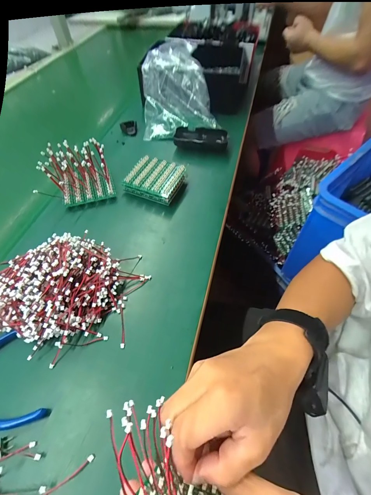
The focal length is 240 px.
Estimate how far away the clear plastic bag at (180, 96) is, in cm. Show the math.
Opposite edges: (170, 38), (170, 138)
Real size ≈ 22.2 cm
Size in the image = 138 - 38 = 100 px
Distance = focal length * real size / size in the image = 240 * 22.2 / 100 = 53.3 cm
